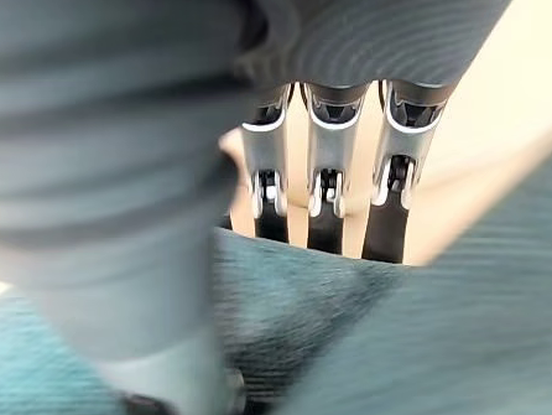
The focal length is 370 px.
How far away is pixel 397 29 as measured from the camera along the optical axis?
6.2 centimetres

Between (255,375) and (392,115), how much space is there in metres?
0.083

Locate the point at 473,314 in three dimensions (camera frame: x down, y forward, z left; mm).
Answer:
(23, 76, -42)

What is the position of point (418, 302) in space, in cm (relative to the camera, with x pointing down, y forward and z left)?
(2.1, 8.0, -3.2)

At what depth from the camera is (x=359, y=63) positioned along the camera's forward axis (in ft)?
0.221

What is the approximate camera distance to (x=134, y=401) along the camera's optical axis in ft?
0.202

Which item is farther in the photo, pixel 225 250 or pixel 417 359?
pixel 225 250

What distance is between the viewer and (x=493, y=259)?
8.2 cm

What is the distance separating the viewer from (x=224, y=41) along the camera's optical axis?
4.5 centimetres

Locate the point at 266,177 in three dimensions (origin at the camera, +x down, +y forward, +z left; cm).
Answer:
(-1.1, 14.7, 0.3)

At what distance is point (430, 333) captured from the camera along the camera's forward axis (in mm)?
76

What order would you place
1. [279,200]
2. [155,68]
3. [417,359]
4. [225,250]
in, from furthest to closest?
[279,200], [225,250], [417,359], [155,68]

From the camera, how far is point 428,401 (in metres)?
0.067

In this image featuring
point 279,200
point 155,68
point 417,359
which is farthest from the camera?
point 279,200

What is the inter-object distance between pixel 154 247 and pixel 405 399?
0.055 meters

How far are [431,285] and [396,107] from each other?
54 mm

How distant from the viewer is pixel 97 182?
0.147 ft

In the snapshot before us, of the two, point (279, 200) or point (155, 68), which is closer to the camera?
point (155, 68)

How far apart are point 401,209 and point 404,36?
2.62 inches

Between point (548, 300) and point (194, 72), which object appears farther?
point (548, 300)

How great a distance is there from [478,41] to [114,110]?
61 millimetres

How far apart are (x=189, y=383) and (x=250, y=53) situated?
0.053 m

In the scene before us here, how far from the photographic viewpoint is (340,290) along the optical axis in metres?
0.087
